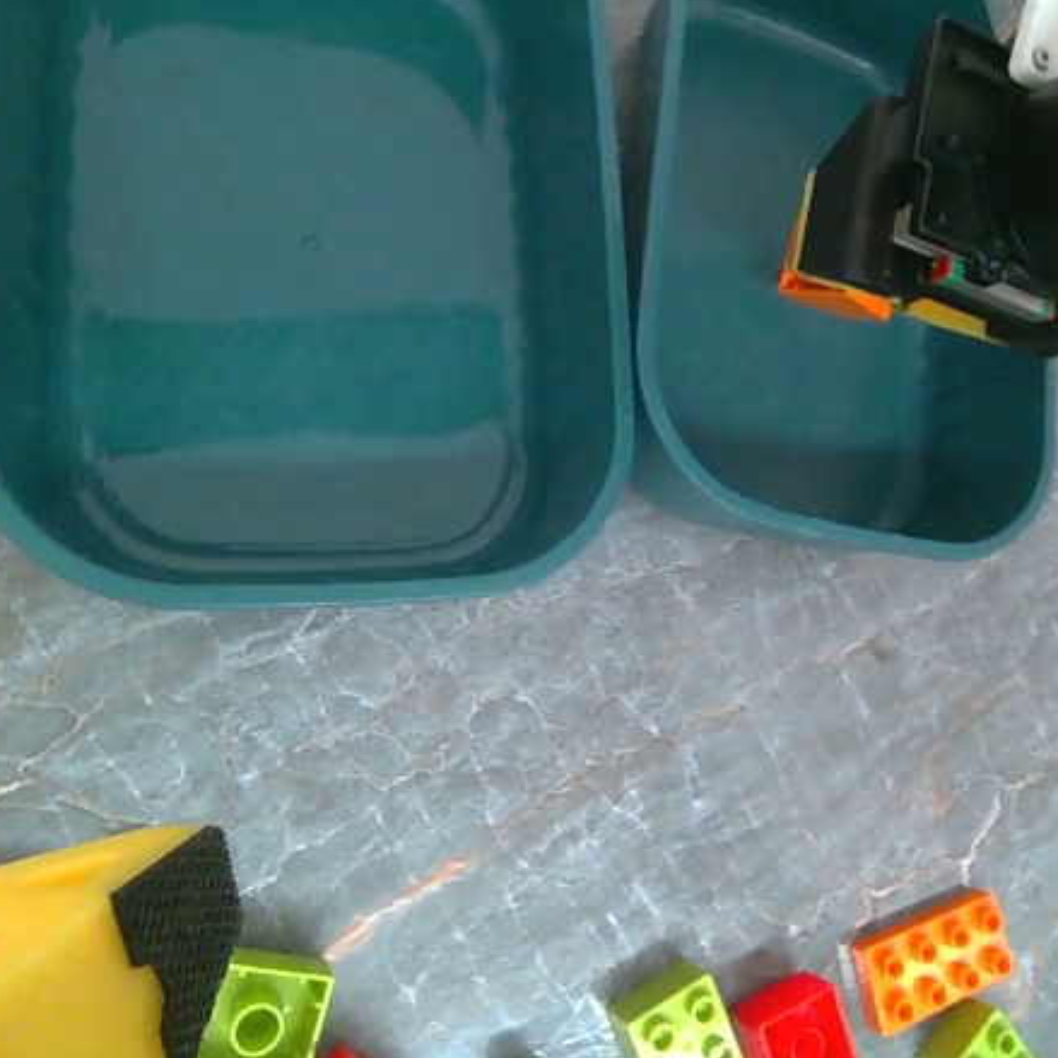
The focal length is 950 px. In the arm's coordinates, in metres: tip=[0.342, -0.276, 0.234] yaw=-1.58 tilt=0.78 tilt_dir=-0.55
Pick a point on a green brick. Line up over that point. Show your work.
Green brick: pixel (273, 996)
Going straight down, the gripper lands at: (346, 763)
Gap right in the image ≈ -0.018 m
Gap up in the image ≈ -0.060 m
Image right, in the arm's axes = (cos(yaw), sin(yaw)) = (cos(-1.58), sin(-1.58)) = (-0.009, -1.000)
Image up, in the arm's axes = (-sin(yaw), cos(yaw)) = (1.000, -0.009)
Move = gap right × image right + gap up × image up = -0.018 × (-0.009, -1.000) + (-0.060) × (1.000, -0.009) = (-0.060, 0.019) m
Goal = tip + move = (0.342, -0.276) + (-0.060, 0.019) = (0.282, -0.257) m
Distance to move = √((-0.060)² + 0.019²) = 0.063 m
Lined up already (within 0.02 m)? 0.063 ≥ 0.02, so no
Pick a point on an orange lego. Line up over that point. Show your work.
Orange lego: pixel (933, 960)
Going straight down, the gripper lands at: (346, 763)
Gap right in the image ≈ 0.209 m
Gap up in the image ≈ -0.077 m
Image right, in the arm's axes = (cos(yaw), sin(yaw)) = (cos(-1.58), sin(-1.58)) = (-0.009, -1.000)
Image up, in the arm's axes = (-sin(yaw), cos(yaw)) = (1.000, -0.009)
Move = gap right × image right + gap up × image up = 0.209 × (-0.009, -1.000) + (-0.077) × (1.000, -0.009) = (-0.079, -0.208) m
Goal = tip + move = (0.342, -0.276) + (-0.079, -0.208) = (0.263, -0.484) m
Distance to move = √((-0.079)² + (-0.208)²) = 0.222 m
Lined up already (within 0.02 m)? 0.222 ≥ 0.02, so no
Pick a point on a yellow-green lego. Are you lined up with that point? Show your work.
Yellow-green lego: pixel (671, 1025)
Going straight down, the gripper lands at: (346, 763)
Gap right in the image ≈ 0.098 m
Gap up in the image ≈ -0.082 m
Image right, in the arm's axes = (cos(yaw), sin(yaw)) = (cos(-1.58), sin(-1.58)) = (-0.009, -1.000)
Image up, in the arm's axes = (-sin(yaw), cos(yaw)) = (1.000, -0.009)
Move = gap right × image right + gap up × image up = 0.098 × (-0.009, -1.000) + (-0.082) × (1.000, -0.009) = (-0.083, -0.097) m
Goal = tip + move = (0.342, -0.276) + (-0.083, -0.097) = (0.259, -0.373) m
Distance to move = √((-0.083)² + (-0.097)²) = 0.128 m
Lined up (within 0.02 m)? 0.128 ≥ 0.02, so no
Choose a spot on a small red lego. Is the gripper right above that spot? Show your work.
Small red lego: pixel (798, 1051)
Going straight down, the gripper lands at: (346, 763)
Gap right in the image ≈ 0.145 m
Gap up in the image ≈ -0.097 m
Image right, in the arm's axes = (cos(yaw), sin(yaw)) = (cos(-1.58), sin(-1.58)) = (-0.009, -1.000)
Image up, in the arm's axes = (-sin(yaw), cos(yaw)) = (1.000, -0.009)
Move = gap right × image right + gap up × image up = 0.145 × (-0.009, -1.000) + (-0.097) × (1.000, -0.009) = (-0.098, -0.144) m
Goal = tip + move = (0.342, -0.276) + (-0.098, -0.144) = (0.244, -0.420) m
Distance to move = √((-0.098)² + (-0.144)²) = 0.174 m
Lined up (within 0.02 m)? 0.174 ≥ 0.02, so no
